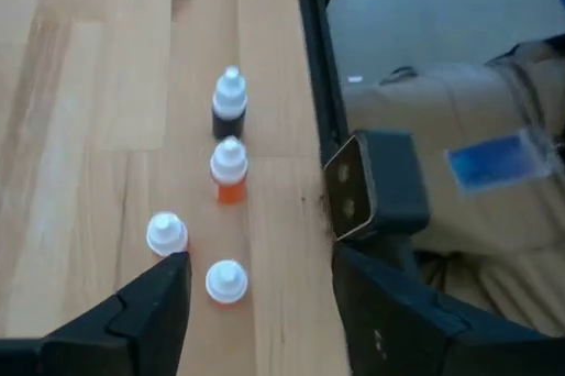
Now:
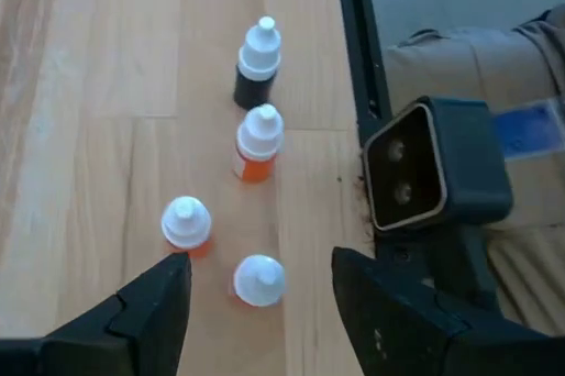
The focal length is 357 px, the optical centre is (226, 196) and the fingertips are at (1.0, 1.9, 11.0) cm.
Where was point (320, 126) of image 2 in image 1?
[287, 155]
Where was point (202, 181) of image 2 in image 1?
[184, 203]
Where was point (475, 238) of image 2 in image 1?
[405, 245]
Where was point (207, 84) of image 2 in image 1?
[190, 122]
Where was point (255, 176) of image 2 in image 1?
[228, 197]
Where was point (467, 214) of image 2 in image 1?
[393, 225]
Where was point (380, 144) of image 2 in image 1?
[332, 168]
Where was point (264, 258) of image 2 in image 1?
[230, 263]
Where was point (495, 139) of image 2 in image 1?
[418, 163]
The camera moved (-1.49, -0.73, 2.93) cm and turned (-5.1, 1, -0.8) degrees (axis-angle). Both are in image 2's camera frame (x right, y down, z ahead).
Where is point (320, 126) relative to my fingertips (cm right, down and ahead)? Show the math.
Match in image 1: (287, 155)
Lens distortion: small
Without the rotation = (287, 155) rotated by (5.1, -1, 0.8) degrees = (282, 123)
Parallax in x = 282 - 320 = -38 px
Pixels from centre = 282 - 226 = 56 px
Depth = (focal length * move right - pixels from centre * move ahead) / parallax = (357 * (-1.49) - 56 * 2.93) / (-38) = (-531.93 - 164.08) / (-38) = -696.01 / (-38) = 18.3 cm
Right of the camera = (x - centre x) * depth / focal length = (320 - 226) * 18.3 / 357 = 4.8 cm
Down from the camera = (y - centre y) * depth / focal length = (126 - 196) * 18.3 / 357 = -3.6 cm
From the fingertips = (right, down, depth) - fingertips = (4.8, -3.6, 18.3) - (1.0, 1.9, 11.0) = (3.8, -5.5, 7.3) cm
Between the fingers? no
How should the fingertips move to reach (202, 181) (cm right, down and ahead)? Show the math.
Match in image 1: (184, 203)
Lens distortion: small
Without the rotation = (184, 203) rotated by (5.1, -1, 0.8) degrees = (178, 171)
Parallax in x = 178 - 202 = -24 px
Pixels from centre = 178 - 226 = -48 px
Depth = (focal length * move right - pixels from centre * move ahead) / parallax = (357 * (-1.49) - (-48) * 2.93) / (-24) = (-531.93 - (-140.64)) / (-24) = -391.29 / (-24) = 16.3 cm
Right of the camera = (x - centre x) * depth / focal length = (202 - 226) * 16.3 / 357 = -1.1 cm
Down from the camera = (y - centre y) * depth / focal length = (181 - 196) * 16.3 / 357 = -0.7 cm
From the fingertips = (right, down, depth) - fingertips = (-1.1, -0.7, 16.3) - (1.0, 1.9, 11.0) = (-2.1, -2.6, 5.3) cm
Between the fingers? no
